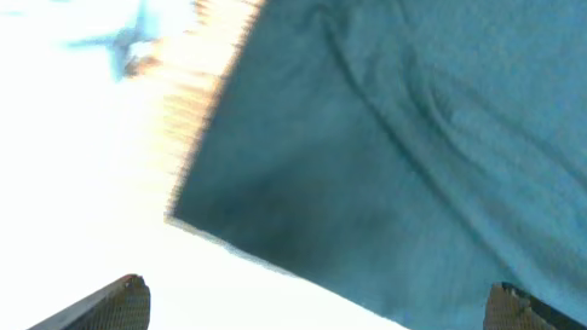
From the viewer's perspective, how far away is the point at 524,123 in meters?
0.20

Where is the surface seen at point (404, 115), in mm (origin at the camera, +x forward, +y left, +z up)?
(203, -59, 26)

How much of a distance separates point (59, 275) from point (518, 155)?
265 mm

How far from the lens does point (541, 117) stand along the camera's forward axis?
198 millimetres

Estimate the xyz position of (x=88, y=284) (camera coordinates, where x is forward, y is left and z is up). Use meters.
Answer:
(0.233, 0.117, -0.069)

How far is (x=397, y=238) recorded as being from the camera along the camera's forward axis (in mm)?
216

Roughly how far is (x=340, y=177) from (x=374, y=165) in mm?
19

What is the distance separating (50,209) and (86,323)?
0.590 feet

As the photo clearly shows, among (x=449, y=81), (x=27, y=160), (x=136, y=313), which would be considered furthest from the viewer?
(x=27, y=160)

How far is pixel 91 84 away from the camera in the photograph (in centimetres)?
21.0

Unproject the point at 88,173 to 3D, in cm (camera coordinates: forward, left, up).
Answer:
(22.0, 11.0, -0.4)

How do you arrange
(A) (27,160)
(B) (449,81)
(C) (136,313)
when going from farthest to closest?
(A) (27,160) > (B) (449,81) > (C) (136,313)

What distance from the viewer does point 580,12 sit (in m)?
0.19

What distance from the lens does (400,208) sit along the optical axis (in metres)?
0.21

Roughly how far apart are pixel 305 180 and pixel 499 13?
131 millimetres

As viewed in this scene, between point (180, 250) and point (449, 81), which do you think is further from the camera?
point (180, 250)

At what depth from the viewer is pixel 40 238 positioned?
9.04 inches

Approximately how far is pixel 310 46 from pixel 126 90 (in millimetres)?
98

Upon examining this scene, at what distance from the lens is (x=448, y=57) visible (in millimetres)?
195

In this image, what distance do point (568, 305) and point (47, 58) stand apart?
31.7cm

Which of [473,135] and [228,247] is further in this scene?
[228,247]

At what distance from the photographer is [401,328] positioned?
8.92 inches

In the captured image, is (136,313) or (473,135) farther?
(473,135)
